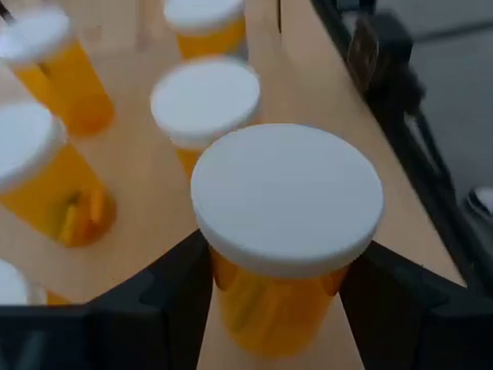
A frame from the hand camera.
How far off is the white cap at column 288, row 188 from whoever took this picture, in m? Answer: 0.080 meters.
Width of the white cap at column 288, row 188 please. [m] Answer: 0.044 meters.
